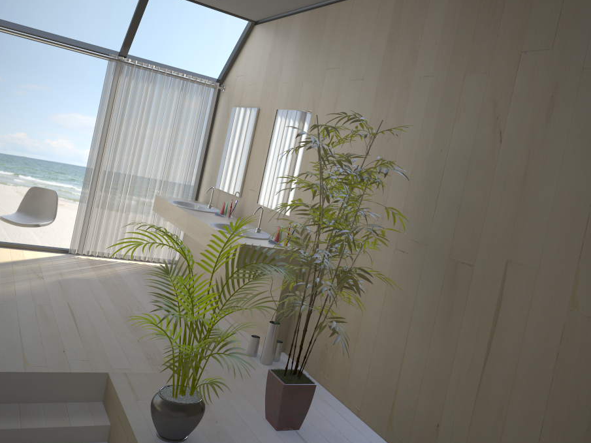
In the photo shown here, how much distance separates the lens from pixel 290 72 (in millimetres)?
4996

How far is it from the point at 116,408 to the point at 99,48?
3988 mm

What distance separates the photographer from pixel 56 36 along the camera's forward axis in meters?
5.64

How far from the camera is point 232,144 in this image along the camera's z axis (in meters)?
5.86

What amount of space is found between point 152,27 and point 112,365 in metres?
13.7

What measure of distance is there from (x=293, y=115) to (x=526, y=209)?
101 inches

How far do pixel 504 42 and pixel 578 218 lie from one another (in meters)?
1.03

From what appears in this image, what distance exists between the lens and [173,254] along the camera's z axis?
6.51 metres

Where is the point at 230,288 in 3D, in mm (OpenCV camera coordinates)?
(-563, 577, 5117)

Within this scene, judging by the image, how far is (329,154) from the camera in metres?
3.18

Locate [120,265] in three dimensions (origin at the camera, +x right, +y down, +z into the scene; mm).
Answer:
(-1799, 451, 6042)

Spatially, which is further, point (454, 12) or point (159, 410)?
point (454, 12)

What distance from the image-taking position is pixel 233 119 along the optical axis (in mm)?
5943

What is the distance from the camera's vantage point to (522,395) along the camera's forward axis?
2.57 meters

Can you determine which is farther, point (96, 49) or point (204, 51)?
point (204, 51)

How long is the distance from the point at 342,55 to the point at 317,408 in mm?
2481

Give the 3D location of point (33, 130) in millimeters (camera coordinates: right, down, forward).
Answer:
(-6768, -2352, 14967)

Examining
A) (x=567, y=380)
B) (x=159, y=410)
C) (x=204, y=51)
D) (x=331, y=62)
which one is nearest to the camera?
(x=567, y=380)

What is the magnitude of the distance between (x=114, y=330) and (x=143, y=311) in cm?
57

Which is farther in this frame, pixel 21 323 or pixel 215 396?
pixel 21 323

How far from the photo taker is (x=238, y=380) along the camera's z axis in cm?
371

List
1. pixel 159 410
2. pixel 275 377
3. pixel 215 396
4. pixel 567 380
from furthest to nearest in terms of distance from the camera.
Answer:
pixel 215 396, pixel 275 377, pixel 159 410, pixel 567 380

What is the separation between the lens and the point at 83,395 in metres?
3.39
